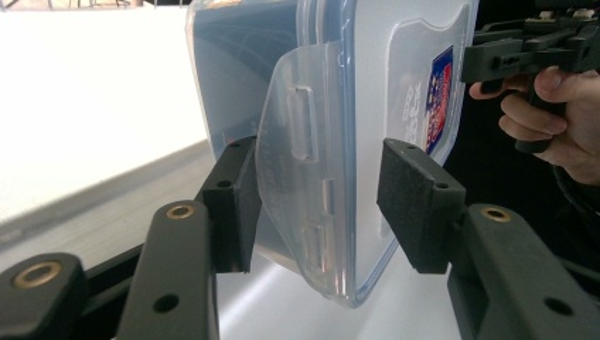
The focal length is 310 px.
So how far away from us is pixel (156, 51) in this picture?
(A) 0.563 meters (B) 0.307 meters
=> A
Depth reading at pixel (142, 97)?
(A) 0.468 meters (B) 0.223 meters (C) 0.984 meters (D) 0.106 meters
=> A
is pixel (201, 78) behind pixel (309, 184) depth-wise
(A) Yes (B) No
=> A
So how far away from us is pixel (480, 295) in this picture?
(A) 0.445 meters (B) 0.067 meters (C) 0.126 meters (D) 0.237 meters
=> B
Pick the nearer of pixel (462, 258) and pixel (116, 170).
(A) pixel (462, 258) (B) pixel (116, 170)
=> A
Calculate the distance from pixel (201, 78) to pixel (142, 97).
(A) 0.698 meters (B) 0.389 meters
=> B
